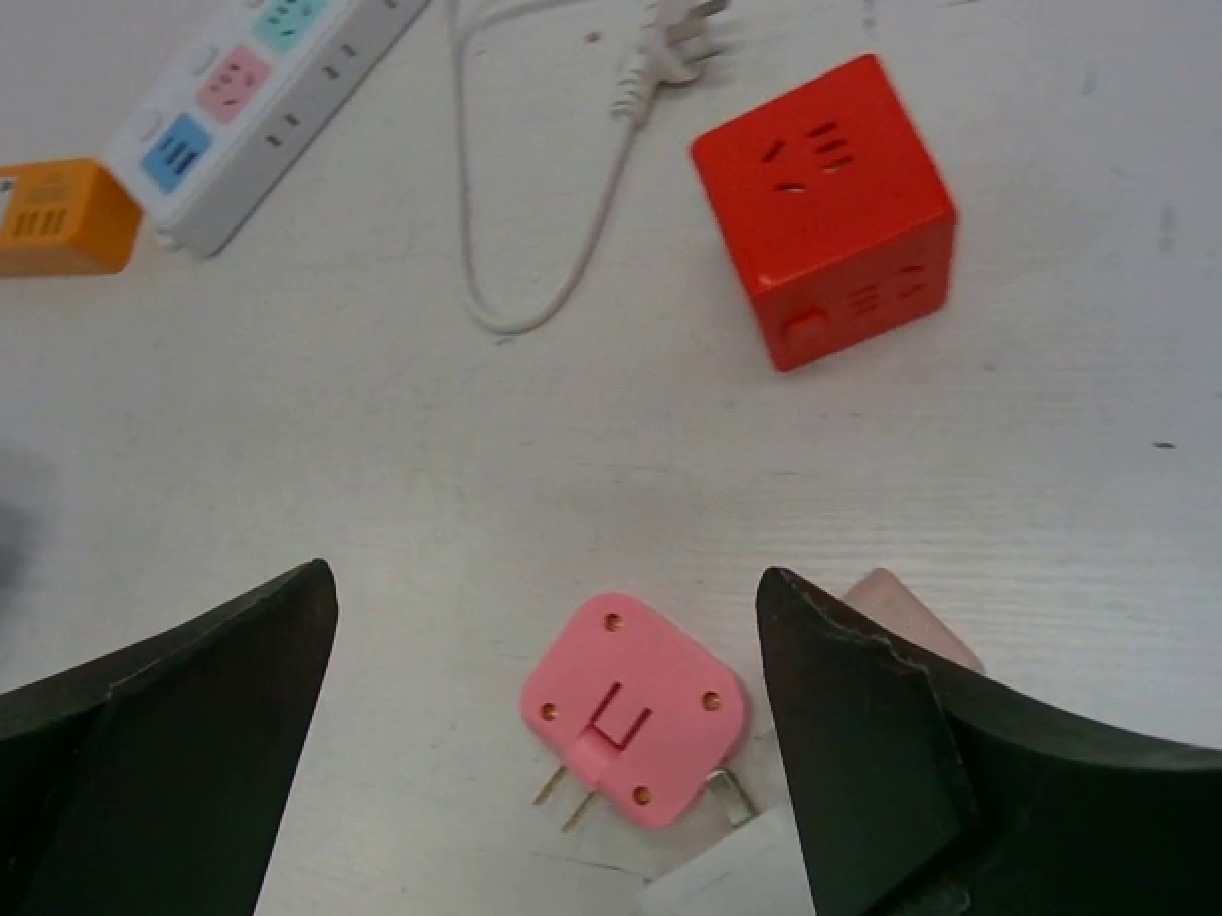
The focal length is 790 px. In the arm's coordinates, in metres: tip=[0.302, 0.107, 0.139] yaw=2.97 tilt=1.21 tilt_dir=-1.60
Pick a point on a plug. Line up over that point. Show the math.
Plug: at (629, 699)
Going straight down, the gripper lands at: (684, 644)
Gap right in the picture ≈ -0.018 m
Gap up in the picture ≈ -0.016 m
Picture right, in the arm's axes = (cos(yaw), sin(yaw)) = (cos(2.97), sin(2.97)) = (-0.985, 0.171)
Picture up, in the arm's axes = (-sin(yaw), cos(yaw)) = (-0.171, -0.985)
Move = gap right × picture right + gap up × picture up = -0.018 × (-0.985, 0.171) + (-0.016) × (-0.171, -0.985) = (0.020, 0.013) m
Target = tip + move = (0.302, 0.107) + (0.020, 0.013) = (0.322, 0.120) m
Length of the move = √(0.020² + 0.013²) = 0.024 m
Lined up before the move (within 0.02 m)? 0.024 ≥ 0.02, so no
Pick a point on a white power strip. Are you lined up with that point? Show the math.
White power strip: at (244, 99)
Going straight down, the gripper lands at: (684, 644)
Gap right in the picture ≈ -0.193 m
Gap up in the picture ≈ 0.254 m
Picture right, in the arm's axes = (cos(yaw), sin(yaw)) = (cos(2.97), sin(2.97)) = (-0.985, 0.171)
Picture up, in the arm's axes = (-sin(yaw), cos(yaw)) = (-0.171, -0.985)
Move = gap right × picture right + gap up × picture up = -0.193 × (-0.985, 0.171) + 0.254 × (-0.171, -0.985) = (0.147, -0.283) m
Target = tip + move = (0.302, 0.107) + (0.147, -0.283) = (0.449, -0.176) m
Length of the move = √(0.147² + (-0.283)²) = 0.319 m
Lined up (within 0.02 m)? 0.319 ≥ 0.02, so no
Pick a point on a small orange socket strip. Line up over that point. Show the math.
Small orange socket strip: at (51, 216)
Going straight down, the gripper lands at: (684, 644)
Gap right in the picture ≈ -0.316 m
Gap up in the picture ≈ 0.224 m
Picture right, in the arm's axes = (cos(yaw), sin(yaw)) = (cos(2.97), sin(2.97)) = (-0.985, 0.171)
Picture up, in the arm's axes = (-sin(yaw), cos(yaw)) = (-0.171, -0.985)
Move = gap right × picture right + gap up × picture up = -0.316 × (-0.985, 0.171) + 0.224 × (-0.171, -0.985) = (0.273, -0.275) m
Target = tip + move = (0.302, 0.107) + (0.273, -0.275) = (0.575, -0.168) m
Length of the move = √(0.273² + (-0.275)²) = 0.387 m
Lined up before the move (within 0.02 m)? 0.387 ≥ 0.02, so no
